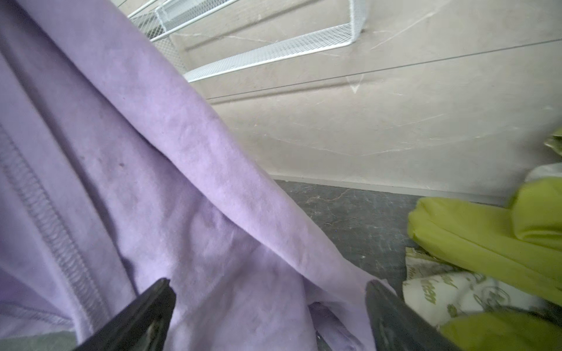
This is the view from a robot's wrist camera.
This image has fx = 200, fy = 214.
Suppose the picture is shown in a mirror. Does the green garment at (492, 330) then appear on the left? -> yes
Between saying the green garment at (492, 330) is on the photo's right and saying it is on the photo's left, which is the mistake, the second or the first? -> the second
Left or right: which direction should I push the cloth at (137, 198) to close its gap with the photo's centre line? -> right
